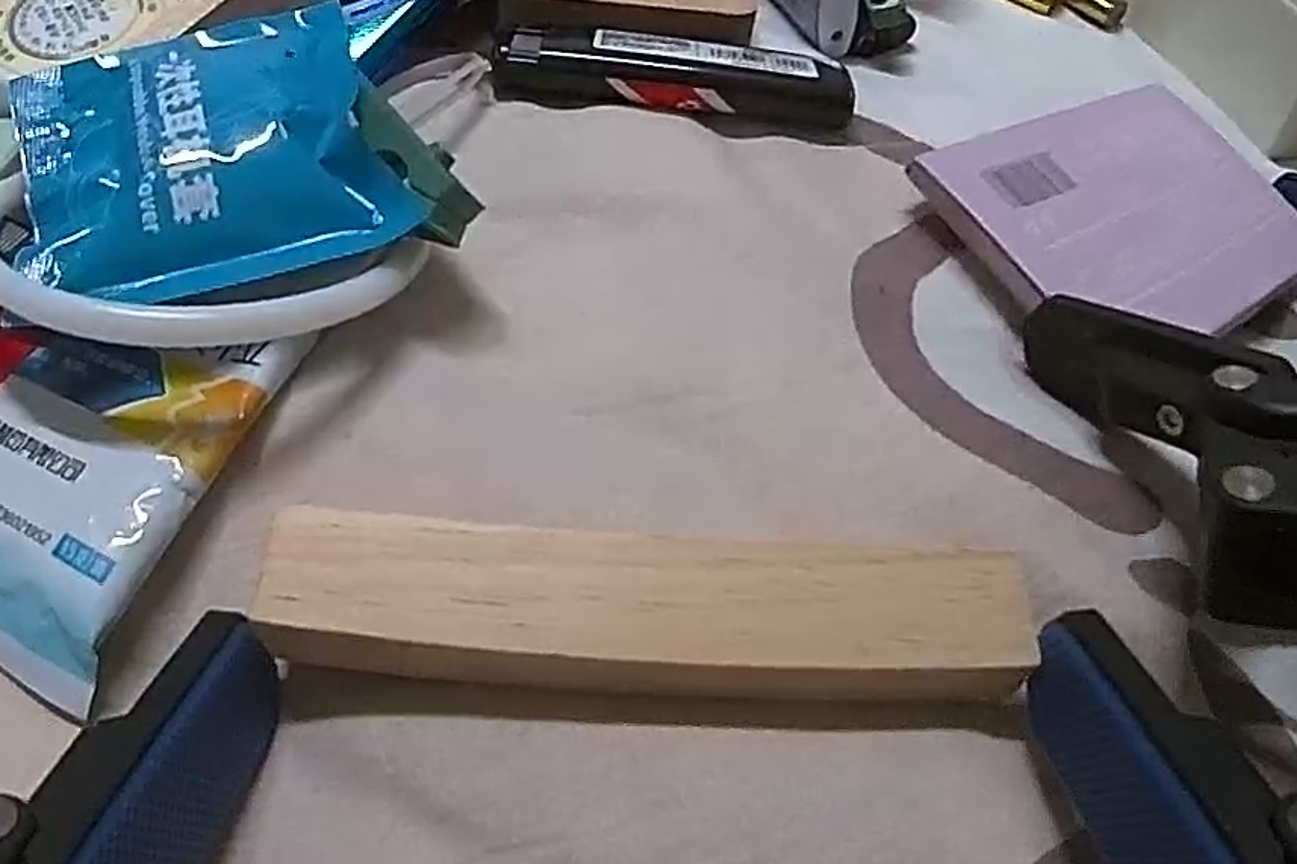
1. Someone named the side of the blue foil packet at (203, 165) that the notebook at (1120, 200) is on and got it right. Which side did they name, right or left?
Right.
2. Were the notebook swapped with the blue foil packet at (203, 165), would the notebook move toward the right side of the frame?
No.
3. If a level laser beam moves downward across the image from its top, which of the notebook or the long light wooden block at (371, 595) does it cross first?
The notebook.
